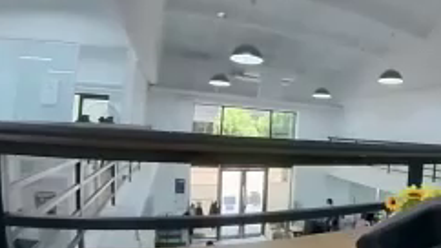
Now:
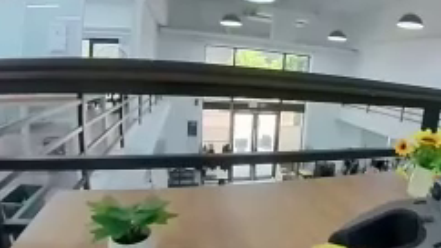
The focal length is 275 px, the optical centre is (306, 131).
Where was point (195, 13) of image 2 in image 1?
[185, 73]
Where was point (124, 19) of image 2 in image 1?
[116, 76]
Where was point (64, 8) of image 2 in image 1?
[59, 63]
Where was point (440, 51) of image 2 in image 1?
[420, 104]
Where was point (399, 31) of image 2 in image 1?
[381, 87]
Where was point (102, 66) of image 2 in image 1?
[126, 136]
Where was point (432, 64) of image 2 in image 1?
[414, 116]
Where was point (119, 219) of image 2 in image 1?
out of view
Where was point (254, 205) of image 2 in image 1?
out of view
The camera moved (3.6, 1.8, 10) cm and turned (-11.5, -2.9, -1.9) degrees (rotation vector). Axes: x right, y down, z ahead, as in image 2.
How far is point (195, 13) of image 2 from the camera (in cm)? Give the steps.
Same point in image 1: (185, 73)
Lens distortion: too large to triangulate
Depth by eye ≈ 609.9 cm
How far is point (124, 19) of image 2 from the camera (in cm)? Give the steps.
Same point in image 1: (116, 76)
Lens distortion: too large to triangulate
Depth by eye ≈ 462.6 cm
